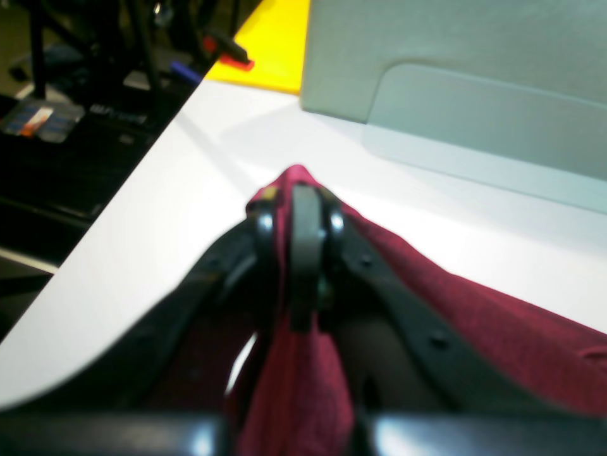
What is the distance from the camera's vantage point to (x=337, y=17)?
40.1cm

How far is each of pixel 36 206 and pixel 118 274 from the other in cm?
47.5

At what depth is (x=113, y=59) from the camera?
1.121m

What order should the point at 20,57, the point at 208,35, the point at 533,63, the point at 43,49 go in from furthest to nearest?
1. the point at 20,57
2. the point at 43,49
3. the point at 208,35
4. the point at 533,63

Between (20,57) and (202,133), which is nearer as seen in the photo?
(202,133)

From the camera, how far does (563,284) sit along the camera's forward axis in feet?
1.271

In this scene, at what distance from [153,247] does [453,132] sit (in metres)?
0.416

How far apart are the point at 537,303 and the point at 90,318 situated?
458 mm

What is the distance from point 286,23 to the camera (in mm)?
658

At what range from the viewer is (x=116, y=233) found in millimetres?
379

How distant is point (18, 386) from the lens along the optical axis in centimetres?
28.5

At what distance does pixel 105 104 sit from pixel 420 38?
3.502 feet

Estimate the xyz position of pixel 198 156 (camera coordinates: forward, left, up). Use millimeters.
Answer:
(456, 141, 95)

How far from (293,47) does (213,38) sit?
0.143 m

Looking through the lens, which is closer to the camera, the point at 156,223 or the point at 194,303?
the point at 194,303

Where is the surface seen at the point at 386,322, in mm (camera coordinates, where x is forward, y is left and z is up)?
(71, -17, -19)

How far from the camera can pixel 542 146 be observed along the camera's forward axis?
18.15 inches

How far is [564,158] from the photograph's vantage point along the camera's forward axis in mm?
466

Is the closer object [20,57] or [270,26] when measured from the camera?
[270,26]

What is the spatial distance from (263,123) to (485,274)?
0.348 metres

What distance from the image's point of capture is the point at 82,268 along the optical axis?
0.352 metres

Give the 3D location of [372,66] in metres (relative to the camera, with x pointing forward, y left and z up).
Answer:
(0.436, -0.086, 0.203)

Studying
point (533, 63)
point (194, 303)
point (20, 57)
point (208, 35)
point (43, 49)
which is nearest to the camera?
point (194, 303)
